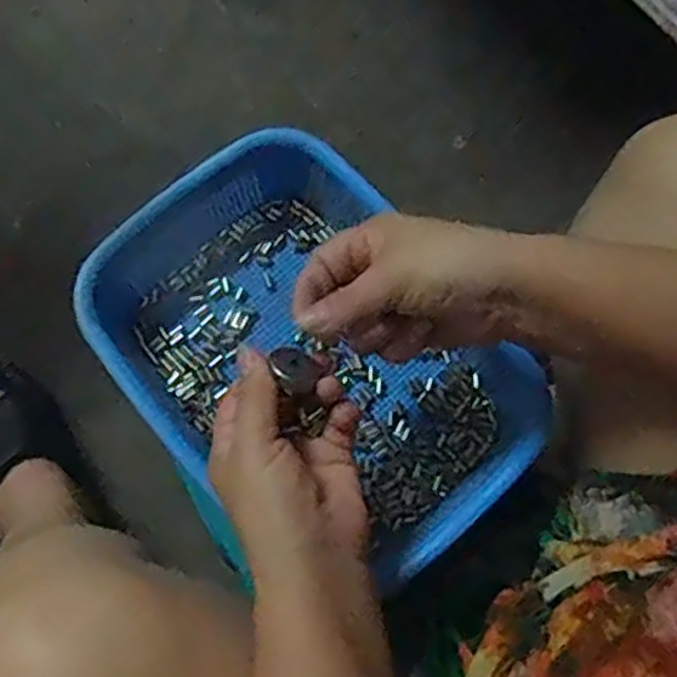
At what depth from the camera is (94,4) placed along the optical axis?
36.67 inches

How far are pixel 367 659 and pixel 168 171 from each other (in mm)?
705

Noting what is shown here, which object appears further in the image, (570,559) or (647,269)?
(570,559)

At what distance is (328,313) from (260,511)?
0.345ft

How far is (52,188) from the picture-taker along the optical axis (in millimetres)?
952

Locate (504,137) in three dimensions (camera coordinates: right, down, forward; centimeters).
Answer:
(19.5, -23.7, 91.1)

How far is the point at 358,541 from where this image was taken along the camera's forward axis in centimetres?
38.9

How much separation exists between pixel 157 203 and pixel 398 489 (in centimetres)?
25.4

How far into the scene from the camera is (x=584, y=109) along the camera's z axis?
84.4 cm

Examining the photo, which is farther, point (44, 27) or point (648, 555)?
point (44, 27)

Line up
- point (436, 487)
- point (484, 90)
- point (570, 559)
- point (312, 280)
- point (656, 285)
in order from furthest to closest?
point (484, 90) > point (436, 487) > point (570, 559) > point (312, 280) > point (656, 285)

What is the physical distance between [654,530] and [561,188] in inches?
21.34

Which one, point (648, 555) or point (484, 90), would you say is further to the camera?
point (484, 90)

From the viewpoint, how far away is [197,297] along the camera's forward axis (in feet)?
1.86

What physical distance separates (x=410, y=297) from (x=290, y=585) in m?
0.15

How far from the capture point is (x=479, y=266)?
38.9cm

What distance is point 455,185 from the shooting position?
0.95 m

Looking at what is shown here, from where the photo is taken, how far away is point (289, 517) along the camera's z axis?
377mm

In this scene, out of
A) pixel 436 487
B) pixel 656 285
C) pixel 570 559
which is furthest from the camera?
pixel 436 487

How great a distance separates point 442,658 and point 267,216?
328mm

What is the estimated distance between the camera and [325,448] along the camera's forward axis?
16.99 inches

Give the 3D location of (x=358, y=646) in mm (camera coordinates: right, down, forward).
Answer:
(9, 144, 365)

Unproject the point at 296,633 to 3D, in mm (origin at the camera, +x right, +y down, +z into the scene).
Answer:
(-19, 135, 356)
